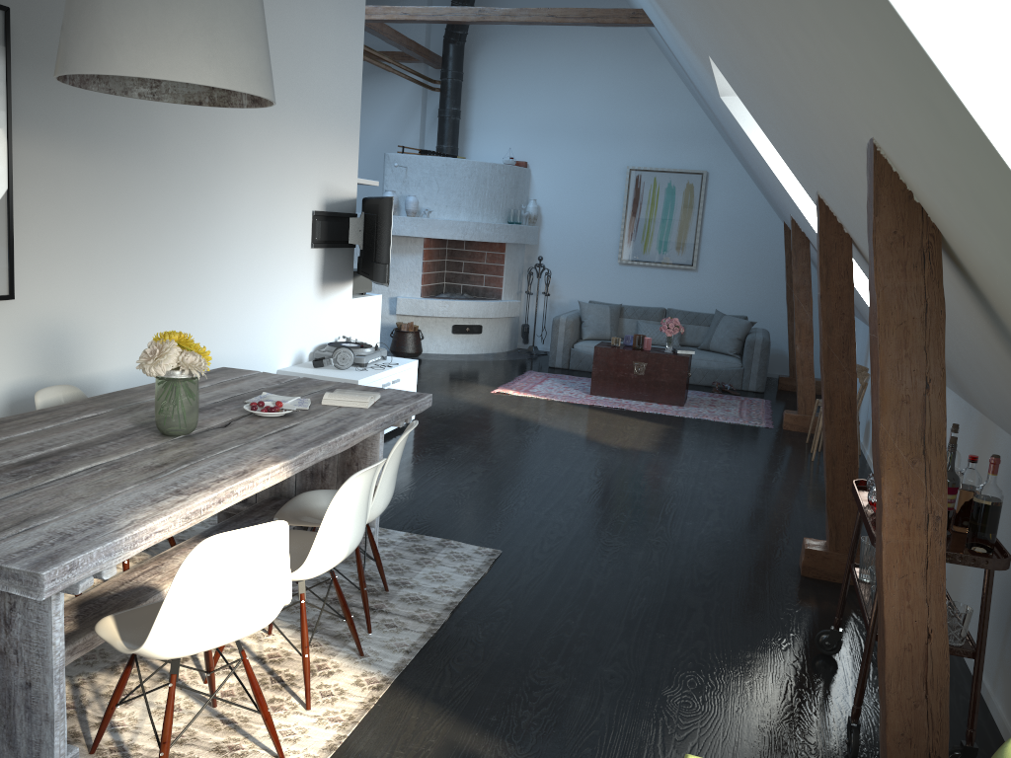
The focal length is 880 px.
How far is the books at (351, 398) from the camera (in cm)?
385.5
